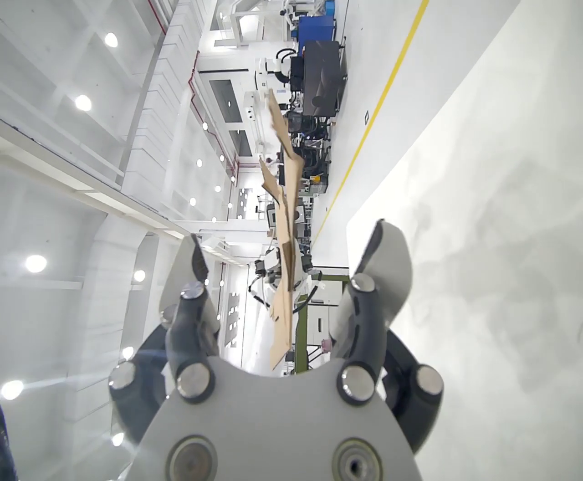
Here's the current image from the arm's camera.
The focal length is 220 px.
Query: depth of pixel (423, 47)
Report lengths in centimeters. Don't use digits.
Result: ninety-six centimetres
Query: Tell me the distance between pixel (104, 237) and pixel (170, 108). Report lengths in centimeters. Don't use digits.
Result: three hundred twenty-four centimetres
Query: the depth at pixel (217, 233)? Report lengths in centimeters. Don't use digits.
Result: six hundred two centimetres
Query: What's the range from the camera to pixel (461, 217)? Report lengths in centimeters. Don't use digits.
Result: twenty-seven centimetres
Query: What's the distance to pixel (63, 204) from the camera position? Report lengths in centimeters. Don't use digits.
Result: three hundred thirty-nine centimetres
